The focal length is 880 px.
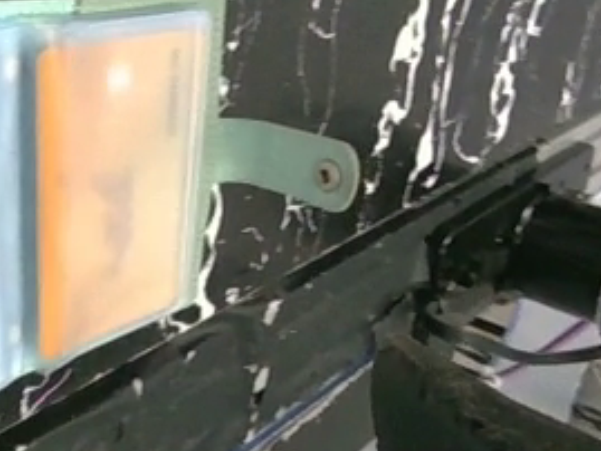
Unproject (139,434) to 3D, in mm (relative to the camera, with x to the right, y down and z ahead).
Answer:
(-56, 73, 302)

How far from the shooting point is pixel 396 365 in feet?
0.44

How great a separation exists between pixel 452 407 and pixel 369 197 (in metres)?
0.28

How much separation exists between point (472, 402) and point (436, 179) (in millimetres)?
326

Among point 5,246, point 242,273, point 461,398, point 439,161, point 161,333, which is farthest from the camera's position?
point 439,161

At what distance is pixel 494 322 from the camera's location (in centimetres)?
53.0

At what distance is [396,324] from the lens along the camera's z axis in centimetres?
44.8

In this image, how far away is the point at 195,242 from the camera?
10.98 inches

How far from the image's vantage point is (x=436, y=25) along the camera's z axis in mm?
381

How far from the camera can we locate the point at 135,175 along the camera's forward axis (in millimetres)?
240

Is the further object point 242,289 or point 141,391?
point 242,289

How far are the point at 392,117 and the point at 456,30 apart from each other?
2.21 inches

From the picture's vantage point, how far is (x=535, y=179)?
1.706ft

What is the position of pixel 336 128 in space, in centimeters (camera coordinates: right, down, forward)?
(1.3, -3.7, 34.0)

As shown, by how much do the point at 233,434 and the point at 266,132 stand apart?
137 mm

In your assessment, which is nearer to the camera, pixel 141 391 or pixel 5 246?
pixel 5 246

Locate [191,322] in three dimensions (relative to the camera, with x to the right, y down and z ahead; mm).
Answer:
(-38, 34, 303)

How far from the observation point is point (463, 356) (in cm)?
52.2

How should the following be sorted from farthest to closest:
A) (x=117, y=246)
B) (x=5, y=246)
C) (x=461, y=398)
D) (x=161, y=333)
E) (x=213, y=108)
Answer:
1. (x=161, y=333)
2. (x=213, y=108)
3. (x=117, y=246)
4. (x=5, y=246)
5. (x=461, y=398)

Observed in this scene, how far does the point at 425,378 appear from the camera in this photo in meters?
0.12

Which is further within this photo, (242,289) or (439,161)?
(439,161)

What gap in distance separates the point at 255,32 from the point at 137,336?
10.5 cm

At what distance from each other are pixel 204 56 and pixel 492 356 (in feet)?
1.14
